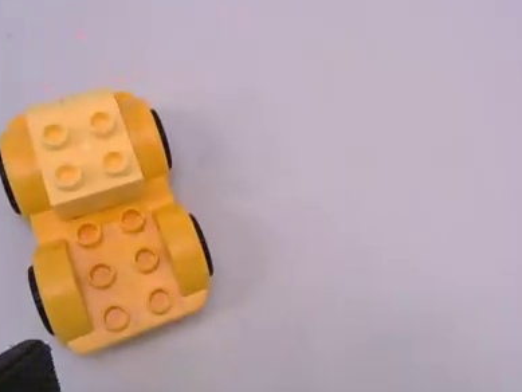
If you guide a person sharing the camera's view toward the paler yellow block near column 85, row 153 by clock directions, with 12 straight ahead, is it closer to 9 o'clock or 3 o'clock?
9 o'clock.
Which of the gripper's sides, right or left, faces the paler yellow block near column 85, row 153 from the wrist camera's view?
Left.
